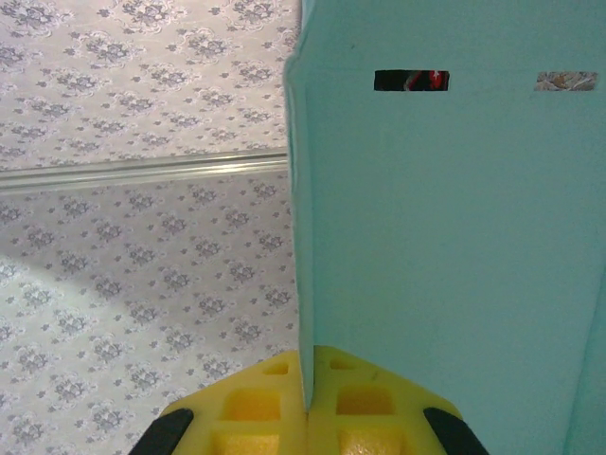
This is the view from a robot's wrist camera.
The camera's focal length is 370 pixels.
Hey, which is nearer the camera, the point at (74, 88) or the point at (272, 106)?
the point at (74, 88)
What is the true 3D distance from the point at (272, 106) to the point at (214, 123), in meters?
0.114 m
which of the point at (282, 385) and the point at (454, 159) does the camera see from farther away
the point at (454, 159)
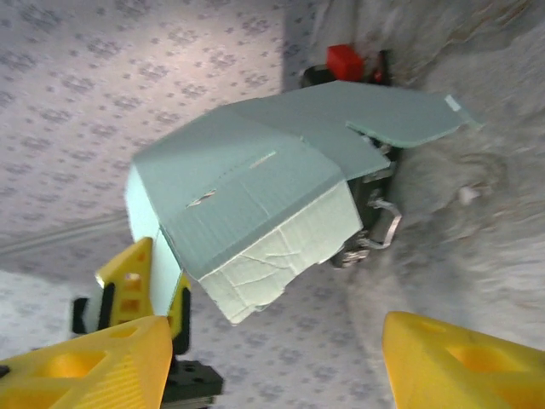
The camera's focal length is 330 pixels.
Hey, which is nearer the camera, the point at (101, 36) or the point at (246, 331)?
the point at (101, 36)
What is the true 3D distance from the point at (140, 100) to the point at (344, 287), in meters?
0.599 m
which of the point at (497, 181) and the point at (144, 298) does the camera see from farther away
the point at (497, 181)
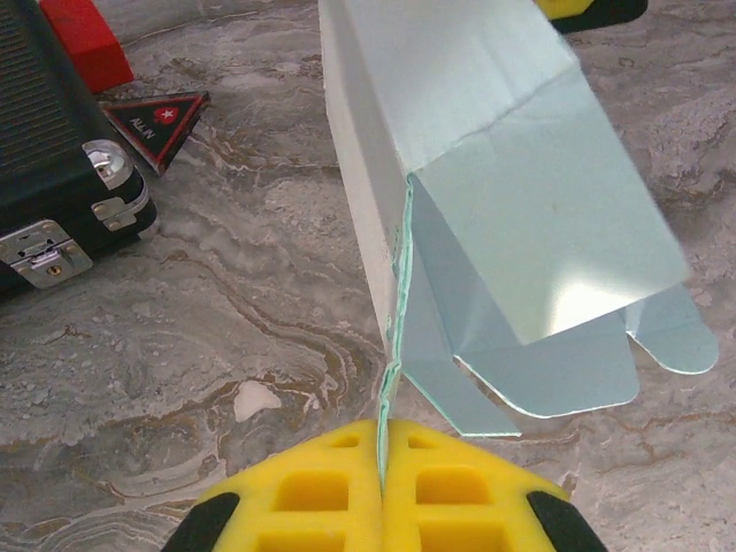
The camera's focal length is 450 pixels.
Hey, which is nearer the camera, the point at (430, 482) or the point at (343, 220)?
the point at (430, 482)
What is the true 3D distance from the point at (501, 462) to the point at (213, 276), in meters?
0.202 m
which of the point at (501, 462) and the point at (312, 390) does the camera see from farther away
the point at (312, 390)
